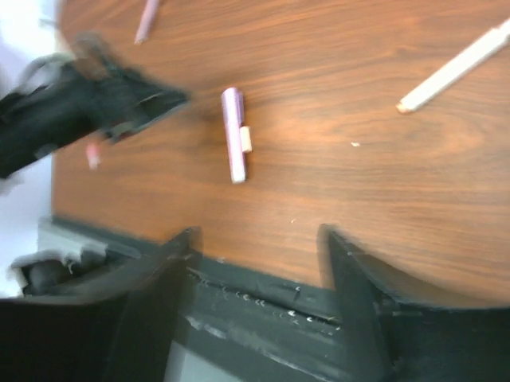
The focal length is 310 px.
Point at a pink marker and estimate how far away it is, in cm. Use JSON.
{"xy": [237, 133], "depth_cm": 38.8}
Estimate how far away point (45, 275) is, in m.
0.438
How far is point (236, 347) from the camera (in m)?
0.409
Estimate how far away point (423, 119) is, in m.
0.291
